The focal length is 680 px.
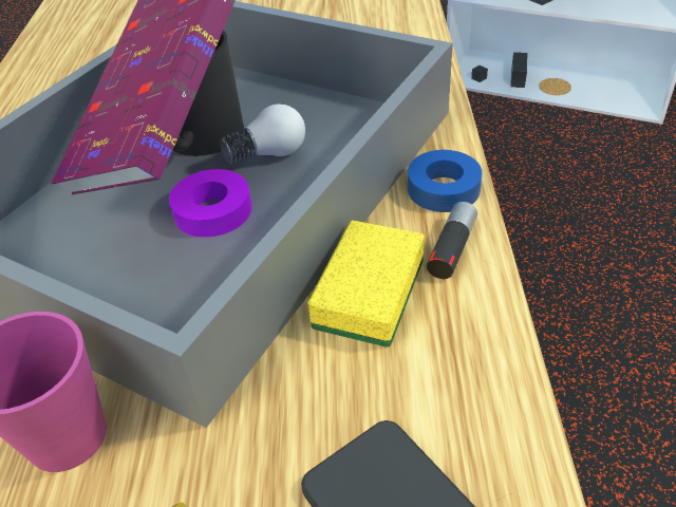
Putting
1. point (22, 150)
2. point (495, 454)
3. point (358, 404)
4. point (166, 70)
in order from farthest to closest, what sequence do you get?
point (22, 150)
point (166, 70)
point (358, 404)
point (495, 454)

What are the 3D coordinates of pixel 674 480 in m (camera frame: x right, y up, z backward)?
(0.526, -0.354, -1.063)

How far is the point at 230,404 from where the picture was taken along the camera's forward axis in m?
0.447

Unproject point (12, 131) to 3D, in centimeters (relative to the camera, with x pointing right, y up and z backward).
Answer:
(-27.7, 10.4, -57.8)

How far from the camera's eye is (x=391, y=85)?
0.675 m

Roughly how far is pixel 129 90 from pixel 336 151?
0.655ft

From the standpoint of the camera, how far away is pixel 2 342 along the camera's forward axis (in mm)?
406

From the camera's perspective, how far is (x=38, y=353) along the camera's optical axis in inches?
16.59

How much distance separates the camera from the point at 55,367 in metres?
0.430

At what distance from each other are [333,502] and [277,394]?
0.089 meters

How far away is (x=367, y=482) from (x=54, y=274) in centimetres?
30.7

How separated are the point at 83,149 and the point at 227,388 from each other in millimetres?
228

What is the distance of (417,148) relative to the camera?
629 millimetres

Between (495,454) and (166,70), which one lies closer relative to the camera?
(495,454)

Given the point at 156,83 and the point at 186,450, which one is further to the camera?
the point at 156,83

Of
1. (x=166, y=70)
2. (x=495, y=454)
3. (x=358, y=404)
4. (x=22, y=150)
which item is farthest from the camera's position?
(x=22, y=150)

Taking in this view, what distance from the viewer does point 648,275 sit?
1375 mm

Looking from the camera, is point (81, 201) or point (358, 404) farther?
point (81, 201)

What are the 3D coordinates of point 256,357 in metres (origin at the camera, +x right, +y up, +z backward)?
(-0.056, -0.072, -0.467)

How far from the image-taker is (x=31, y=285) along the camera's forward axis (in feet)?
1.416

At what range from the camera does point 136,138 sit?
0.466 m

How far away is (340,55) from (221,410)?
0.392 metres

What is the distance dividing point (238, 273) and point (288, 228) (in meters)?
0.050
